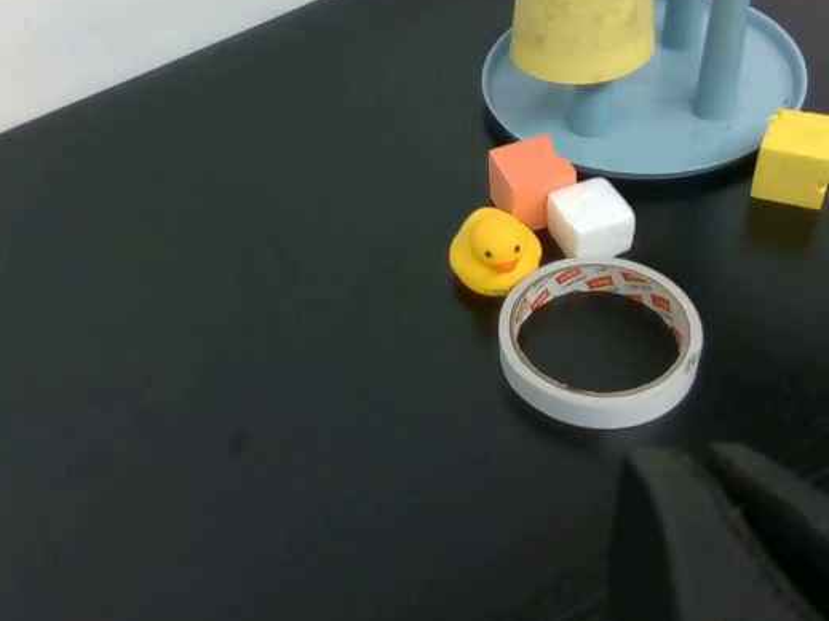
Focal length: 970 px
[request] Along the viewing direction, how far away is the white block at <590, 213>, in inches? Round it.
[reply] 20 inches
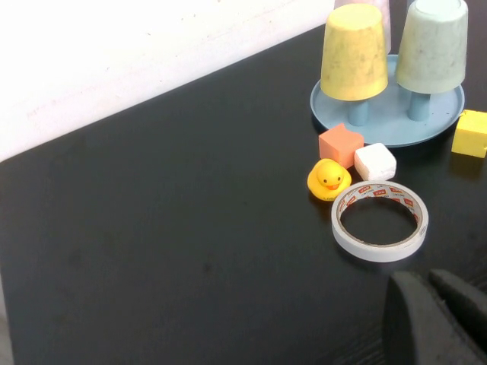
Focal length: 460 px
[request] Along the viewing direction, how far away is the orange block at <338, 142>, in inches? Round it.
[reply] 21 inches
